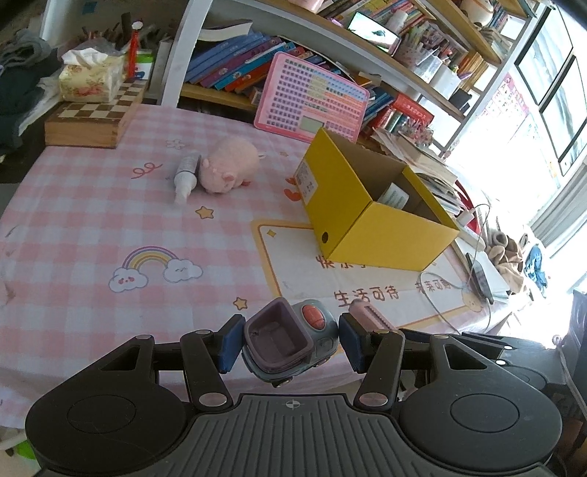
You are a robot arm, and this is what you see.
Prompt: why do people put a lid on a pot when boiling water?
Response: The lid traps heat and steam, so the water boils faster and uses less energy.

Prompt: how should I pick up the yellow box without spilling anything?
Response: Its top is open and there are things inside, so grip it by the sides, keep it level and lift slowly.

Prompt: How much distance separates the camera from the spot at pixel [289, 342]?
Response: 13.5 cm

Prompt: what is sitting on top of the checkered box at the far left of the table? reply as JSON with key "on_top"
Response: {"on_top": "a pack of tissues"}

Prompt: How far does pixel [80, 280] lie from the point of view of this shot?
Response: 21.7 cm

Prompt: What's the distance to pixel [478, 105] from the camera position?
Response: 73.6 cm

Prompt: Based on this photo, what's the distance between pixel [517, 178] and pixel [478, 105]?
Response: 151.1 cm

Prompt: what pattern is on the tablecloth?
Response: It has a pink and white checked pattern.

